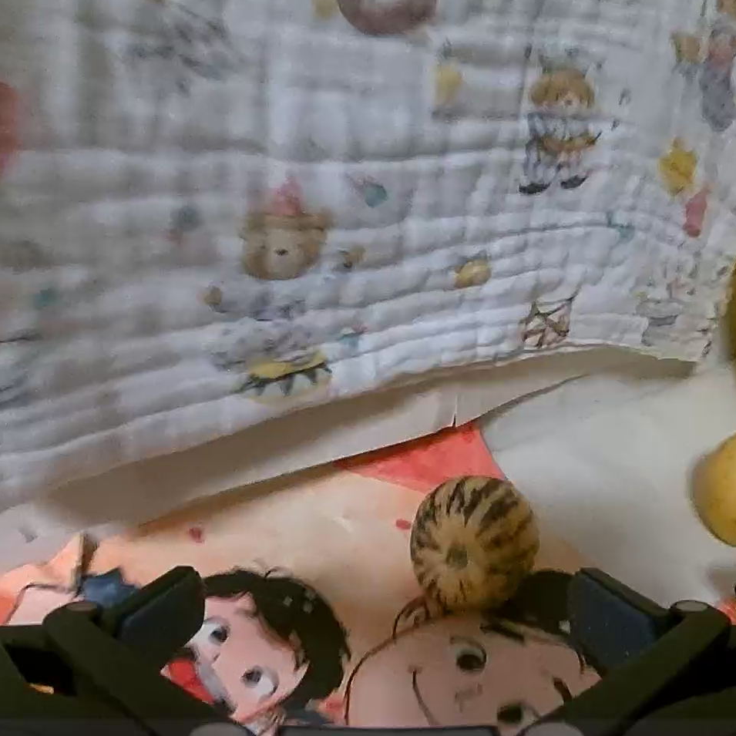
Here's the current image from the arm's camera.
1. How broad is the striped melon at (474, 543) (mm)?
~49 mm.
